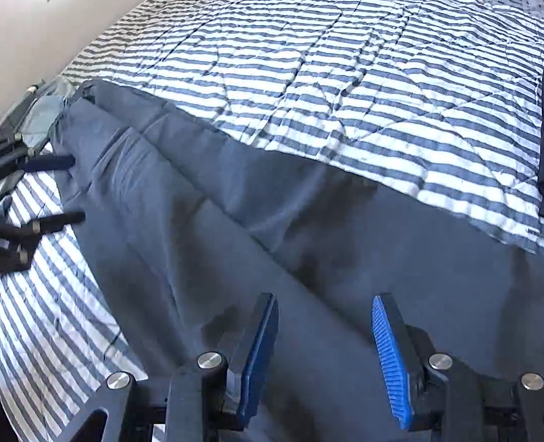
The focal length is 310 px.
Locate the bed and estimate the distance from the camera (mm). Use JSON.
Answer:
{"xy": [322, 47], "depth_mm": 306}

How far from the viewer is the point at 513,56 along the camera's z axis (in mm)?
246

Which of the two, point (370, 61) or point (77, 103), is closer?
point (370, 61)

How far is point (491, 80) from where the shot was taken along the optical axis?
9.17 inches

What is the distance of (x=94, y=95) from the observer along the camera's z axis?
0.349 meters

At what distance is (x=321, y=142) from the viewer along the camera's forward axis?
0.243m

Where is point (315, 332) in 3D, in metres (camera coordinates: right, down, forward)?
(0.022, 0.061, 0.161)

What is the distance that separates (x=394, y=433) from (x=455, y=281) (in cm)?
9.3

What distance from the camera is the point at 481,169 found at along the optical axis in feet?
0.630

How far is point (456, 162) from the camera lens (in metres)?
0.201

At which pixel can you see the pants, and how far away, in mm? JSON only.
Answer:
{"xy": [322, 275], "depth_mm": 179}

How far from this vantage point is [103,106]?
335mm

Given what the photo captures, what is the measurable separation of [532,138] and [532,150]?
15mm

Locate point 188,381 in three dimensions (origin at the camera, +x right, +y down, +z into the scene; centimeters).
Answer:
(-1.9, 3.4, 5.9)

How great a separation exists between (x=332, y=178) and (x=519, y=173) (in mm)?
147

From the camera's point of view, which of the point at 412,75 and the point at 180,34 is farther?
the point at 180,34

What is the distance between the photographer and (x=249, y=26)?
0.378m

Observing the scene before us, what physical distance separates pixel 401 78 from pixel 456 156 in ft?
0.335
